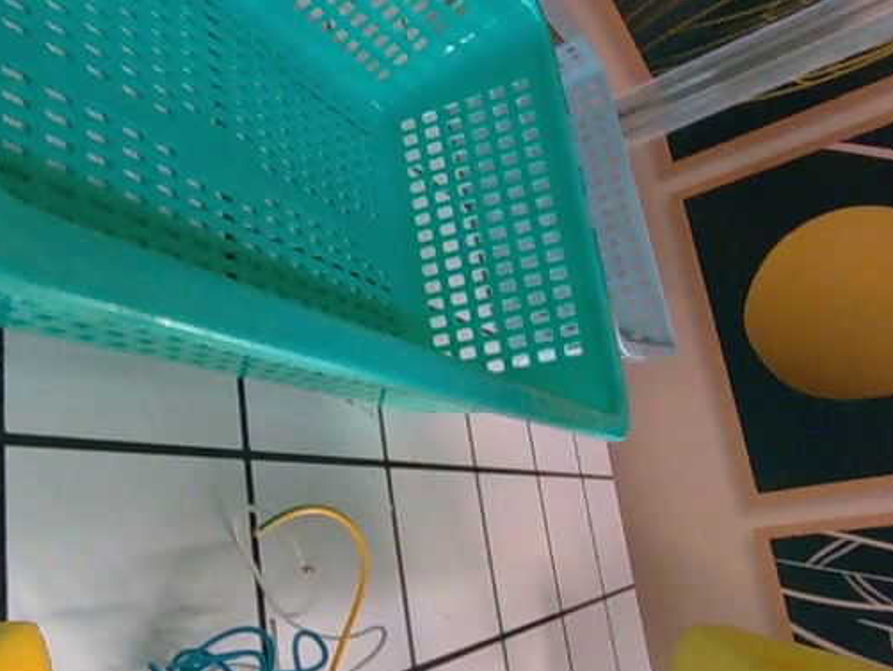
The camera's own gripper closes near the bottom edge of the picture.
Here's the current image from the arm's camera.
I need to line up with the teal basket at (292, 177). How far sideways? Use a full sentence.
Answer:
The TCP must translate sideways to align with the teal basket, by 3 centimeters left.
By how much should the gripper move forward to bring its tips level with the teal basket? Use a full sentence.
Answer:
The axial distance from the jaws to the teal basket is 29 centimeters.
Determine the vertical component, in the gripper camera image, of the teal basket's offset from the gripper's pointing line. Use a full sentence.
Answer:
Aligning the fingers with the teal basket, as seen in the wrist camera, takes a vertical move of 2 centimeters up.
